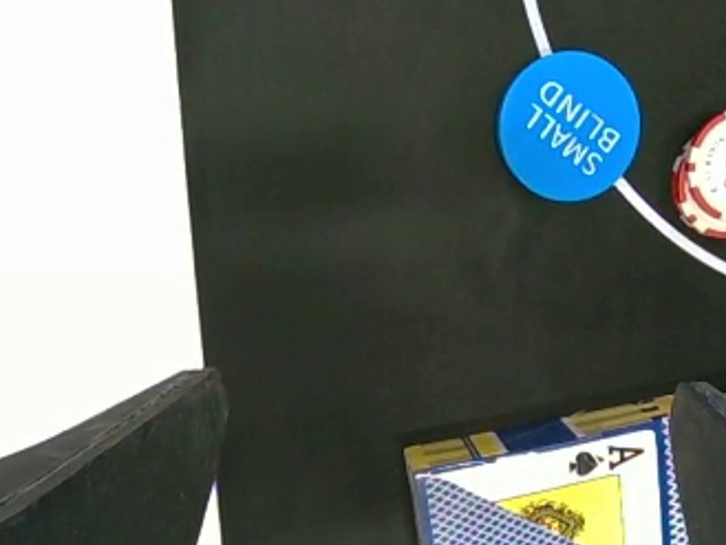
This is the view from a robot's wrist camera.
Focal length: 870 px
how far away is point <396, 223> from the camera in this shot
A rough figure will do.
0.29m
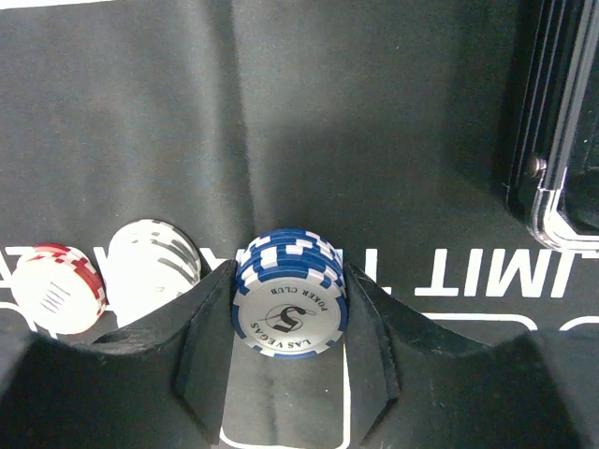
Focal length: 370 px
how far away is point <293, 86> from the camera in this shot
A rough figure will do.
0.12m
